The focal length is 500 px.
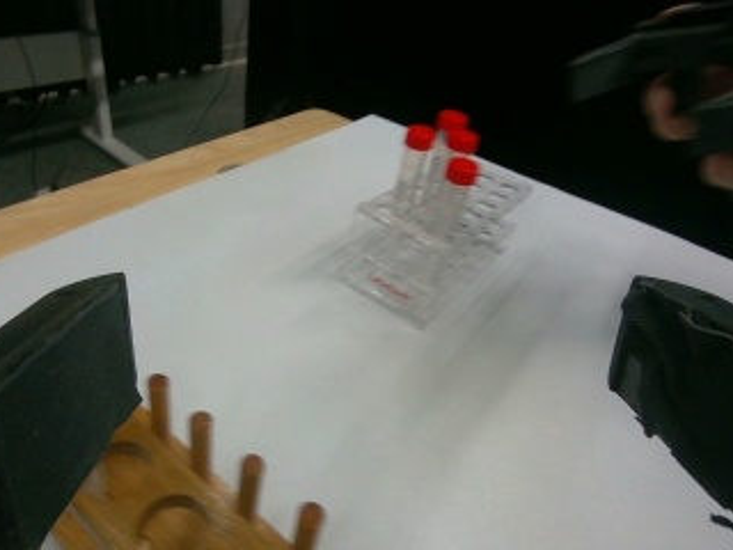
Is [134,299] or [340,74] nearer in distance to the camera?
[134,299]

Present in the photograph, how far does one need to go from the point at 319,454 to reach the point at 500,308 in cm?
20.9

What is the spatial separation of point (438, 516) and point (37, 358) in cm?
25.1

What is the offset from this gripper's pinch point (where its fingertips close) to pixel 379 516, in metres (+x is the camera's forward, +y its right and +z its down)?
(0.147, 0.006, 0.119)

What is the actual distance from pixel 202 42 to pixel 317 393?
258.2cm

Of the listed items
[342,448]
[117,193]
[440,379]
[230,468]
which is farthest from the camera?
[117,193]

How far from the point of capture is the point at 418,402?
327mm

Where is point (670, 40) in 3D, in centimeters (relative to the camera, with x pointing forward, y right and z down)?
(29.9, 17.3, -13.5)

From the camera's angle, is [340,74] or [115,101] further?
[115,101]

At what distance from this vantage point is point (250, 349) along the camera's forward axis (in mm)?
333

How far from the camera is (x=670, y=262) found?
1.733ft

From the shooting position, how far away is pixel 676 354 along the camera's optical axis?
0.08 metres

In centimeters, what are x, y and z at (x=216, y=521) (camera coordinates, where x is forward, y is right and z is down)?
(16.1, -5.0, 8.2)

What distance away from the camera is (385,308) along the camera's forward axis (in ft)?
1.29

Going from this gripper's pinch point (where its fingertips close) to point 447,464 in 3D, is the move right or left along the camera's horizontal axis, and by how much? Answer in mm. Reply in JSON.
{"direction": "right", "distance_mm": 47}

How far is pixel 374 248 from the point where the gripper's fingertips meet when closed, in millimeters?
282

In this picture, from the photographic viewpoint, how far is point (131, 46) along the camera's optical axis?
214.6cm

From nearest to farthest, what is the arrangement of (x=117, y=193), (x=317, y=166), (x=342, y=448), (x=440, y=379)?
(x=342, y=448), (x=440, y=379), (x=117, y=193), (x=317, y=166)

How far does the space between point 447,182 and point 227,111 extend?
207.6 centimetres

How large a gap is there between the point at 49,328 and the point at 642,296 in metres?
0.09

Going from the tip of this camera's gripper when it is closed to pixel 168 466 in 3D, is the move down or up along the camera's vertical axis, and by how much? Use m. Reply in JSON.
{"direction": "down", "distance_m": 0.060}

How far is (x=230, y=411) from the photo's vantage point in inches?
11.51

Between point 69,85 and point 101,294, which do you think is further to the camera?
point 69,85

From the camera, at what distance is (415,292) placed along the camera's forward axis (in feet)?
1.23

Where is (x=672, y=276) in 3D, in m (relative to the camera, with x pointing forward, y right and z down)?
(0.507, 0.296, 0.001)

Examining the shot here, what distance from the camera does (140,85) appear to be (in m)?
2.29

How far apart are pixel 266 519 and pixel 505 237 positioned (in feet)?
1.16
